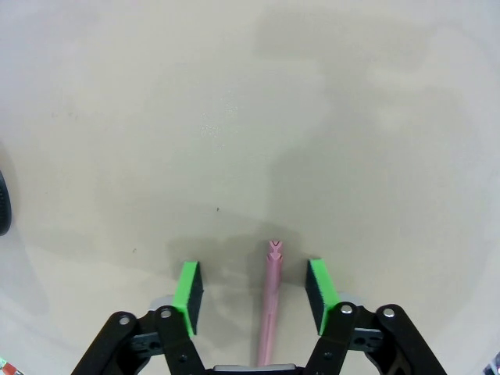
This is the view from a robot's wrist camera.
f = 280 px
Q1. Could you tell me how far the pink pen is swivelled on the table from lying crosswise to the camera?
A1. 88°.

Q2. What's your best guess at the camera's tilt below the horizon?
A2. 68°.

